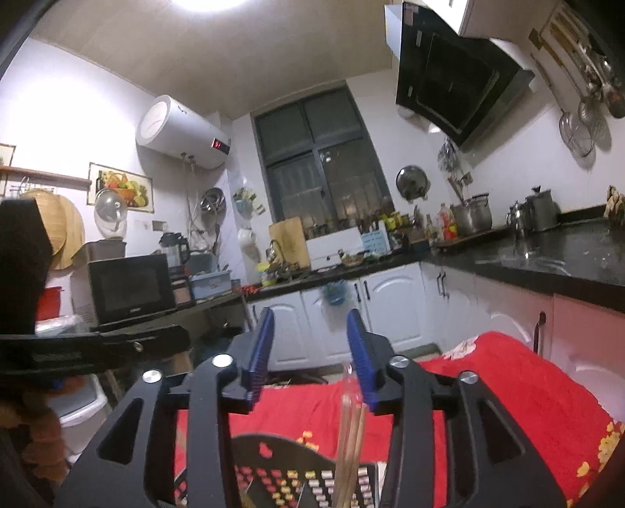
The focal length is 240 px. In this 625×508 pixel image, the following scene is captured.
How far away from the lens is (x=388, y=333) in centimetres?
150.4

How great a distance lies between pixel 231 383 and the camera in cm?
6.8

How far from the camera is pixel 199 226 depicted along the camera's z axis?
1933 millimetres

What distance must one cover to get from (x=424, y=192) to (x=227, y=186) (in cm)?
177.6

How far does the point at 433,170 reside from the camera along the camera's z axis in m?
1.854

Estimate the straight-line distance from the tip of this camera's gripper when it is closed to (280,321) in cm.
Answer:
161.8

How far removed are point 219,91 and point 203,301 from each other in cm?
200.9

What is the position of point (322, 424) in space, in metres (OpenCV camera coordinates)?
(0.020, 0.283, 0.331)

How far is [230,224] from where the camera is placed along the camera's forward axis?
6.704ft

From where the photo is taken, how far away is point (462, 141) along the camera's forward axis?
1.132 m

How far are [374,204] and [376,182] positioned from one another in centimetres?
21.9

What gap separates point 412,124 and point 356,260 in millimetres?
1435

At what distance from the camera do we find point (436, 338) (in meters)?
1.343

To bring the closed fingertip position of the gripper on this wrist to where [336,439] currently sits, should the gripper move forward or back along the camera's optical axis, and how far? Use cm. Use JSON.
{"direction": "forward", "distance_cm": 15.8}

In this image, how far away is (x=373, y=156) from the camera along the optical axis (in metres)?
2.076

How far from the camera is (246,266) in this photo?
2071 mm

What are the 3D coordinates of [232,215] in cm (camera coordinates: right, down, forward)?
(-69.3, -36.5, 204.3)

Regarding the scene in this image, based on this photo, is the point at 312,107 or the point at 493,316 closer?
the point at 493,316

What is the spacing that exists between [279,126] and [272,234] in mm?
1259

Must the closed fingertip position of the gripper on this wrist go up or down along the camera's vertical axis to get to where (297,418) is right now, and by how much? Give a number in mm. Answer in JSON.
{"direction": "down", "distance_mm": 261}

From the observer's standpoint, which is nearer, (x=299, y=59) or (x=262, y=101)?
(x=299, y=59)

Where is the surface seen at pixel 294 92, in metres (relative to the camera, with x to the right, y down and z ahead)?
(-0.174, -1.811, 2.209)

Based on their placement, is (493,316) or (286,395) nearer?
(286,395)

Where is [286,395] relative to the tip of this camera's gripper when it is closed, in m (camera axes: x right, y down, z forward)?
(-0.056, 0.275, 0.342)

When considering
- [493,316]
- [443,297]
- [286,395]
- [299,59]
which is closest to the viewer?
[286,395]

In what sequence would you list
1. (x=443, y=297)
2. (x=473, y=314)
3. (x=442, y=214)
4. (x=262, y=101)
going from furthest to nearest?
(x=262, y=101) → (x=442, y=214) → (x=443, y=297) → (x=473, y=314)

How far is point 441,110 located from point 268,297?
1.698m
